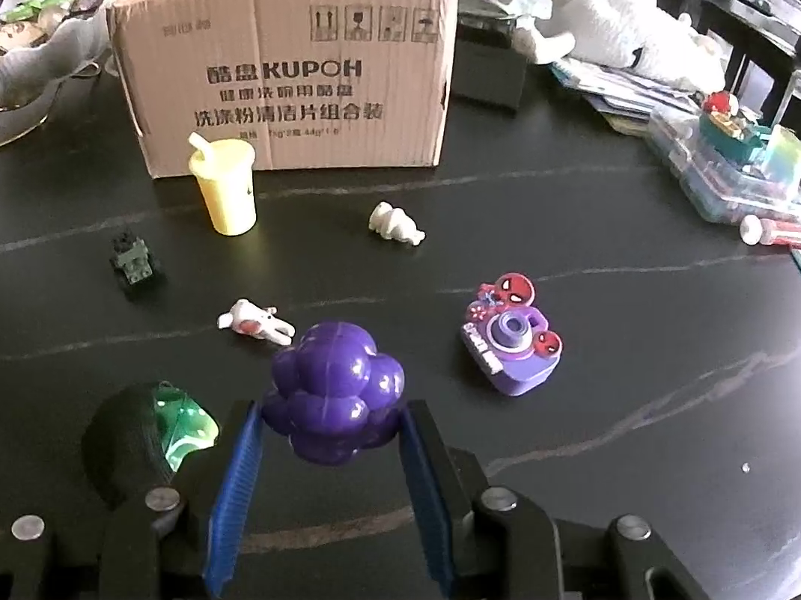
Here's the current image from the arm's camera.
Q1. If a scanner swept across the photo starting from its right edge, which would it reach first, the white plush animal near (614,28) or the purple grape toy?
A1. The white plush animal

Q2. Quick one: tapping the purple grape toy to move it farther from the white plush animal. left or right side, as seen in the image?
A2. Right

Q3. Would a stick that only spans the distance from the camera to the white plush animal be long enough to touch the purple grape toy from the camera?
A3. Yes

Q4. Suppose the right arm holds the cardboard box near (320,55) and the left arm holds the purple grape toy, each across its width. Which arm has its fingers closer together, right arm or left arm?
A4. Left arm

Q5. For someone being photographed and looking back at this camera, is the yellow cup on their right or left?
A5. Right

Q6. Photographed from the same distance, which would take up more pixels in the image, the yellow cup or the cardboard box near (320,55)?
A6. The cardboard box

